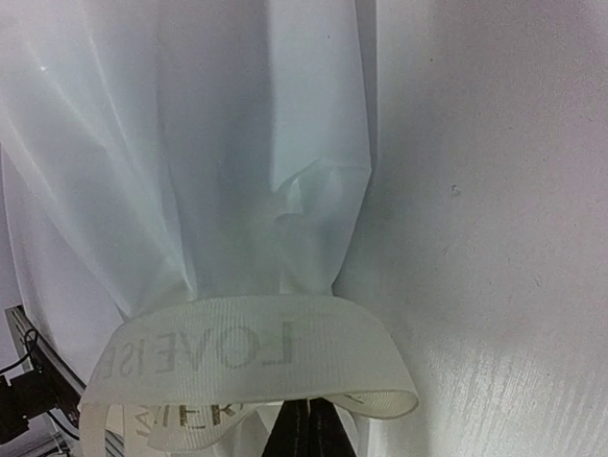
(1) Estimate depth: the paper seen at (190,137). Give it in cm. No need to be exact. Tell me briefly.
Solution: Looks like 14 cm.
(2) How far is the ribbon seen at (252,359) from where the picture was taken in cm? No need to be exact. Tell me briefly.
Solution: Close to 8 cm.
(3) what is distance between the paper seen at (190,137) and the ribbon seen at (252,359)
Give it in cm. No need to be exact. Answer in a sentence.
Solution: I get 10 cm.
